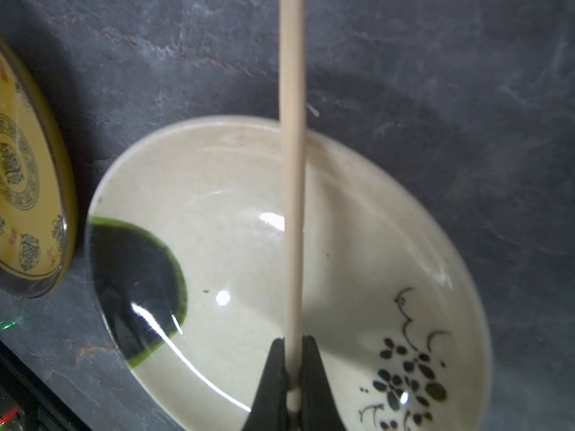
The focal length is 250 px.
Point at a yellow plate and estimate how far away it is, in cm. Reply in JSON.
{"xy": [10, 197], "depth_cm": 16.1}
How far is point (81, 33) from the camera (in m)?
0.114
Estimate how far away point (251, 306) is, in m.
0.107
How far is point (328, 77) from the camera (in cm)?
8.1
